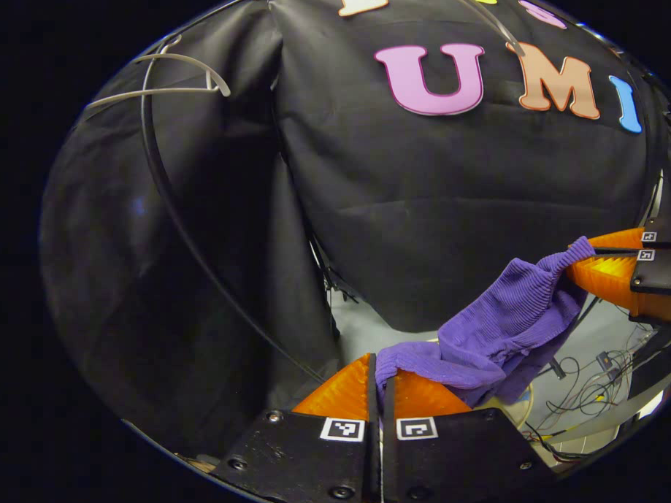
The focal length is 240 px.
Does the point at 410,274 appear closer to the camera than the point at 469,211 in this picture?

No.

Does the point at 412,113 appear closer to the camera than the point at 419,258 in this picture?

Yes.

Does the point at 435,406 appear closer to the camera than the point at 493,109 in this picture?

Yes.

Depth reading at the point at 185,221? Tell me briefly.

About 37.7 cm from the camera.

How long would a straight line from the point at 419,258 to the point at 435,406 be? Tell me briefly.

59.0 cm or so.

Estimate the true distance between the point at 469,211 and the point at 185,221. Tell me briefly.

Best guess: 67.3 cm.

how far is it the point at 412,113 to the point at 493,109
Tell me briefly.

roughly 21.9 cm

